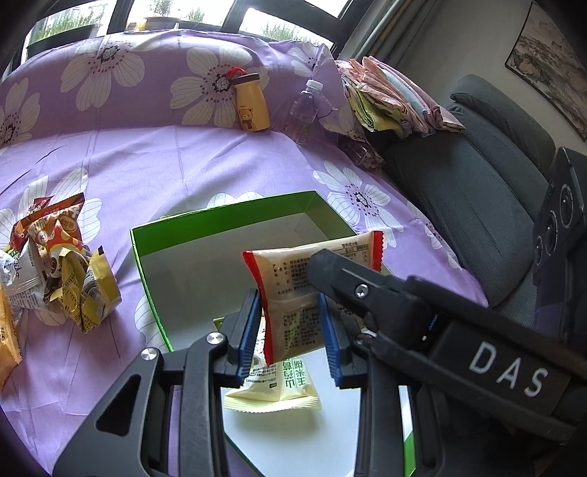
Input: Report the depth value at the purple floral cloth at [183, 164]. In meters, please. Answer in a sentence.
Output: Relative to the camera, the purple floral cloth at [183, 164] sits at a depth of 0.295 m.
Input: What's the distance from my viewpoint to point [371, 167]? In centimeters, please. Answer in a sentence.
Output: From the viewpoint of this photo, point [371, 167] is 60.3 cm away.
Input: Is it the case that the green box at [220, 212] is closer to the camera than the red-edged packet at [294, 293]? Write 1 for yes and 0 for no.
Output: 0
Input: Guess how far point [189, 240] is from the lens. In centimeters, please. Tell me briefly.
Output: The z-distance from the camera to point [189, 240] is 18.2 cm.
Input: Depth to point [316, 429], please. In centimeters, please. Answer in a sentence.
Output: From the viewpoint of this photo, point [316, 429] is 14.4 cm away.
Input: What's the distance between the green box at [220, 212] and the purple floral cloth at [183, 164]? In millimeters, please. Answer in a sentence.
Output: The real-world distance between the green box at [220, 212] and the purple floral cloth at [183, 164] is approximately 174 mm.
